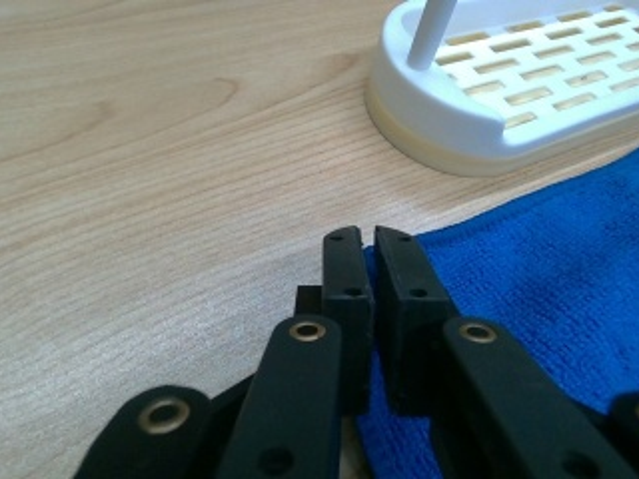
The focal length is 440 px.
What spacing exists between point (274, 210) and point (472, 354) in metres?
0.08

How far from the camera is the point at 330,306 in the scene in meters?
0.08

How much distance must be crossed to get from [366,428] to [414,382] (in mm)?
15

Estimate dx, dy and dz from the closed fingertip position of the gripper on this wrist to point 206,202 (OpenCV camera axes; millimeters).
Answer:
(-43, -18, 11)

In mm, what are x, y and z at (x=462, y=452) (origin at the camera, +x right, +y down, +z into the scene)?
(21, 32, 64)

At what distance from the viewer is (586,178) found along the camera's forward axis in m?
0.15

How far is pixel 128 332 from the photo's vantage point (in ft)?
0.33

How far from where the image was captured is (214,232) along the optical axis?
12.0 centimetres

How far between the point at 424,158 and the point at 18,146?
0.12 meters

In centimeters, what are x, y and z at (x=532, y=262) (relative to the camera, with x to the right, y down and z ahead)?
(6.3, 0.7, 12.7)

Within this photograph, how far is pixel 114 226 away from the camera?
0.381 ft

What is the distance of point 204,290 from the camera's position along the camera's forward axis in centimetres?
11.0

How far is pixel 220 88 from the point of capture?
0.495 feet

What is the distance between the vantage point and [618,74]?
0.557ft

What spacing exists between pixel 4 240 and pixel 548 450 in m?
0.12

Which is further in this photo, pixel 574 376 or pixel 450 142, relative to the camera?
pixel 450 142

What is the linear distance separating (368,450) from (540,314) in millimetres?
65

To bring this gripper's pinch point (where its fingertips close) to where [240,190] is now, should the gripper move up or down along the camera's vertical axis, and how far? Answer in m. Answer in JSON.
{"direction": "up", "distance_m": 0.022}

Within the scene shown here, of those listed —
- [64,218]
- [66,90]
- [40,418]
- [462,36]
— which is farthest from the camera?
[462,36]

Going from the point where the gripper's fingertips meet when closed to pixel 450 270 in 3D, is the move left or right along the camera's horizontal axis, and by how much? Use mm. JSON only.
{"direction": "right", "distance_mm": 27}

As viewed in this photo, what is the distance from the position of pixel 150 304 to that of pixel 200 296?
1.2 centimetres

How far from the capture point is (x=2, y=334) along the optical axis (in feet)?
0.32

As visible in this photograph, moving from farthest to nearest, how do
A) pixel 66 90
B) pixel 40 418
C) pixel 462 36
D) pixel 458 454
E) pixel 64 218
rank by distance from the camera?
pixel 462 36 → pixel 66 90 → pixel 64 218 → pixel 40 418 → pixel 458 454

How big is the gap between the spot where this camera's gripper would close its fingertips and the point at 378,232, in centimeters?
1.8

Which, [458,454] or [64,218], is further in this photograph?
[64,218]

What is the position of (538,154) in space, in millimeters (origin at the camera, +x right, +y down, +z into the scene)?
(76, -29, 149)

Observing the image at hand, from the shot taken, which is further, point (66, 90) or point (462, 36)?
point (462, 36)
